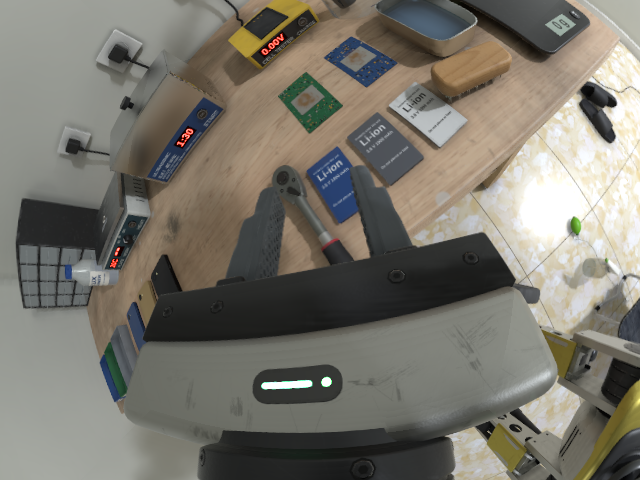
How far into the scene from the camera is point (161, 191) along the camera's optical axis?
40.8cm

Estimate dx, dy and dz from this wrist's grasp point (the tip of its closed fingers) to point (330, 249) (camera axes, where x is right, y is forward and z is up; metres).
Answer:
(0.012, 0.081, -0.039)

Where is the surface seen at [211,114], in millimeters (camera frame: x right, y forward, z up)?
(-169, 332, 195)

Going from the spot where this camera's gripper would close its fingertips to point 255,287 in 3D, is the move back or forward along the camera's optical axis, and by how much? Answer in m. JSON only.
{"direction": "back", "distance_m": 0.081}

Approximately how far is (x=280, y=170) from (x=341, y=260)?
0.383 feet

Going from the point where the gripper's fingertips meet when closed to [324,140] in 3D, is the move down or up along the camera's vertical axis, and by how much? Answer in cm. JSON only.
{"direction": "up", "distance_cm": 8.1}

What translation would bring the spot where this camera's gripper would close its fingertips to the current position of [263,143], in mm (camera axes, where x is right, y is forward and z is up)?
(-71, 153, 95)

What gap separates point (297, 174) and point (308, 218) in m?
0.050

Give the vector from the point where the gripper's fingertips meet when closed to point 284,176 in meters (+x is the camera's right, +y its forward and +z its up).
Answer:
(-0.035, 0.105, 0.036)

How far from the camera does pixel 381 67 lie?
0.239 metres

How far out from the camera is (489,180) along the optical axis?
828 mm

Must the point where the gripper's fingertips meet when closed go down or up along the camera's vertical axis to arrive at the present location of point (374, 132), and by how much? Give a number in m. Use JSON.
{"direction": "up", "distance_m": 0.080}

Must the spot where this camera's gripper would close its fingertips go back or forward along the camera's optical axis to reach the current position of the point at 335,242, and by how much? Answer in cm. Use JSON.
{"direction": "forward", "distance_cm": 8.2}

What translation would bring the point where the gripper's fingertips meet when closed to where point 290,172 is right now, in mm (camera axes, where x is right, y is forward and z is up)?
(-28, 105, 40)

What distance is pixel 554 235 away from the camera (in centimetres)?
75.6

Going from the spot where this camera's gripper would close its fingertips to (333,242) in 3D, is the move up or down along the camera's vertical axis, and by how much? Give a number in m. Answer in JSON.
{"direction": "down", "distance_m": 0.033}

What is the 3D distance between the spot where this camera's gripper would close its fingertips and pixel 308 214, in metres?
0.096

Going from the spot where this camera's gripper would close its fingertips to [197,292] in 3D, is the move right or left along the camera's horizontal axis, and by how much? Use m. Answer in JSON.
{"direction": "left", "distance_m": 0.037}

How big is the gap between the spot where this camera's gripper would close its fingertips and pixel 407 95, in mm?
171
